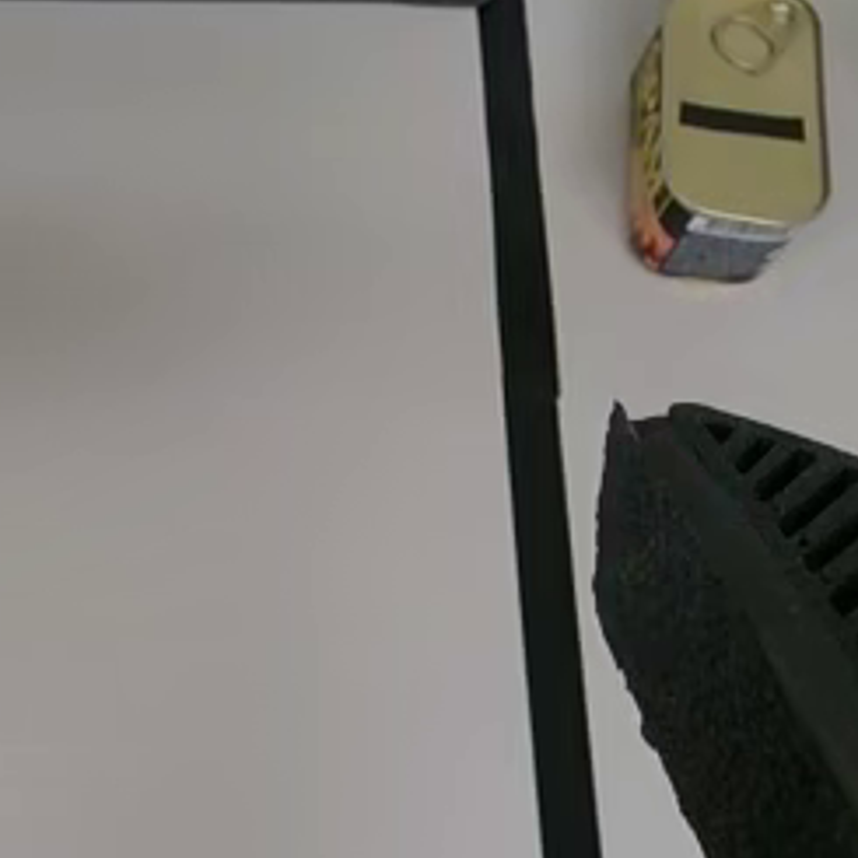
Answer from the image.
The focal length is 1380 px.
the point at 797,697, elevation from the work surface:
354 millimeters
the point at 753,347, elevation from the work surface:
0 millimeters
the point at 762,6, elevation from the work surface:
49 millimeters
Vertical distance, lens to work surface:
434 millimeters
